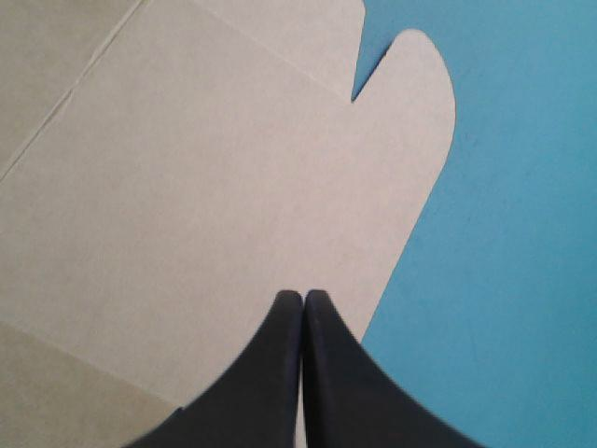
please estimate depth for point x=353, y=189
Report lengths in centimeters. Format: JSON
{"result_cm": 38.0}

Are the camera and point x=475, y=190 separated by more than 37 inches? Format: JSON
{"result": false}

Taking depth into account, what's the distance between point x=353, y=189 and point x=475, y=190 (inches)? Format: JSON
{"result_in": 4.6}

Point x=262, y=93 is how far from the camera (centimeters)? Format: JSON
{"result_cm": 37.3}

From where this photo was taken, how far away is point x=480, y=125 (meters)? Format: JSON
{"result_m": 0.427}

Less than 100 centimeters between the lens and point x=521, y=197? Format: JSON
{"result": true}

